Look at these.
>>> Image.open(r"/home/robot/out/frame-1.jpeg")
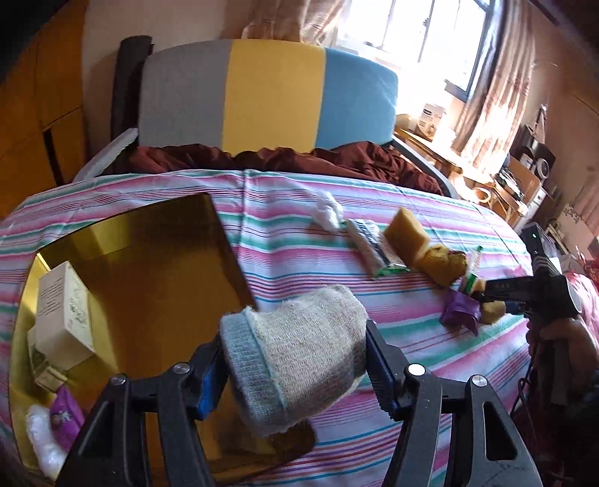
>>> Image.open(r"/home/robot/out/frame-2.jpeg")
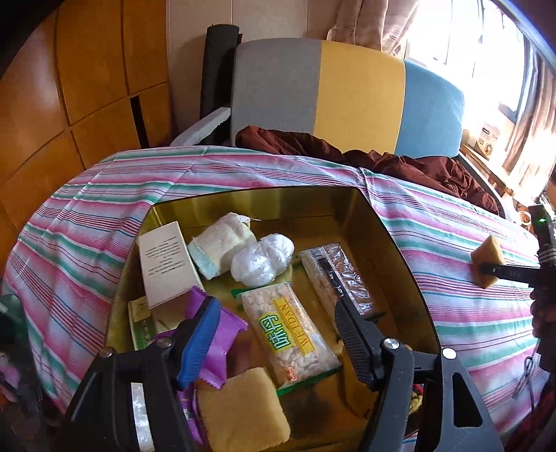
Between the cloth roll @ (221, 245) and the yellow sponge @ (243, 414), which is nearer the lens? yellow sponge
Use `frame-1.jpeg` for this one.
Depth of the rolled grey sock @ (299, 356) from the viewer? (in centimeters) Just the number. 8.7
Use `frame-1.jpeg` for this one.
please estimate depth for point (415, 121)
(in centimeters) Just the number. 107.2
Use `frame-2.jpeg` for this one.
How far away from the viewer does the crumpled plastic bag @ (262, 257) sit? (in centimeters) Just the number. 20.5
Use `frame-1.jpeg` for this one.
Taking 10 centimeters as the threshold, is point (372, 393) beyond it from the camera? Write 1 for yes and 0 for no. 1
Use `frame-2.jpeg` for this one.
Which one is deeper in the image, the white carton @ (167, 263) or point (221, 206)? point (221, 206)
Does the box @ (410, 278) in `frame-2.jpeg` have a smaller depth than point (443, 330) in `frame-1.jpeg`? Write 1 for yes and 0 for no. 1
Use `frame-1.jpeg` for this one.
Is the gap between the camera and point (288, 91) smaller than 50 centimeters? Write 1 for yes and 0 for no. 0
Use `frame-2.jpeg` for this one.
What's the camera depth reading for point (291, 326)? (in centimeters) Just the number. 16.8
